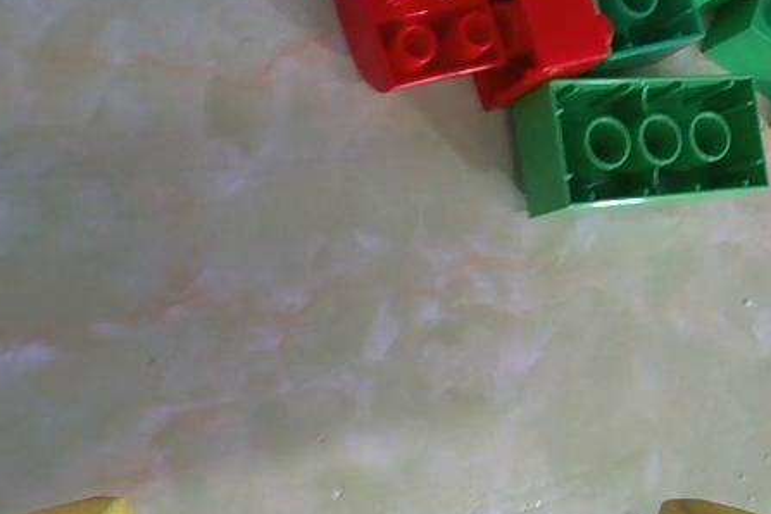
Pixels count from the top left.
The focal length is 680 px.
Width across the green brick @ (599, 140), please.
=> 31 millimeters.
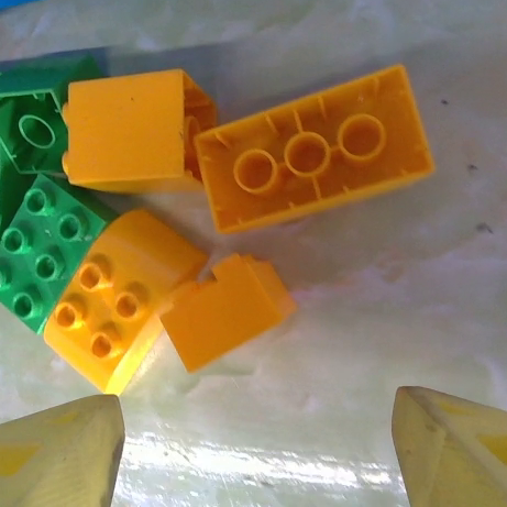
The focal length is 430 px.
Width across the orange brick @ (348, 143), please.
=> 33 millimeters.
